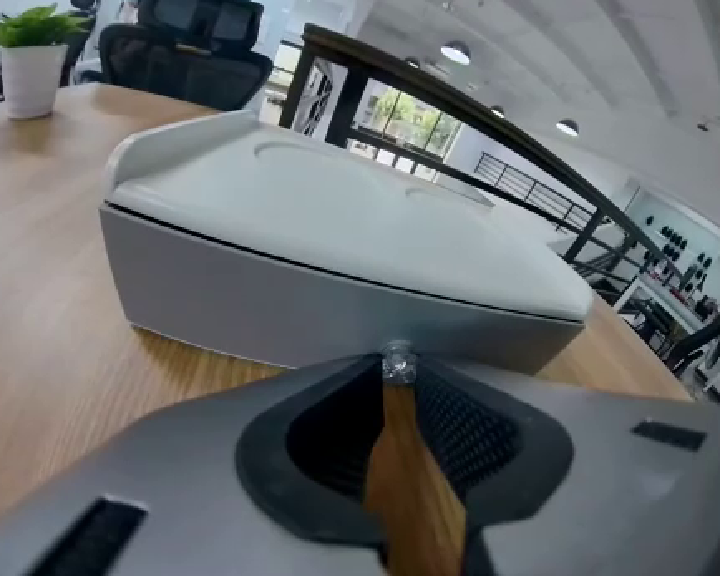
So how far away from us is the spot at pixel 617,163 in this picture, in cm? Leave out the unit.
347.6
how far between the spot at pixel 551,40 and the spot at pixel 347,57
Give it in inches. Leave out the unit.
208.9
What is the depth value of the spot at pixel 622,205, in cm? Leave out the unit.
382.1
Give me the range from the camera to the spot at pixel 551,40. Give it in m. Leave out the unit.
2.274
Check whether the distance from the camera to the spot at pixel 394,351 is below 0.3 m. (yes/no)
yes
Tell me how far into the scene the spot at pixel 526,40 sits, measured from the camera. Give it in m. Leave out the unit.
2.617
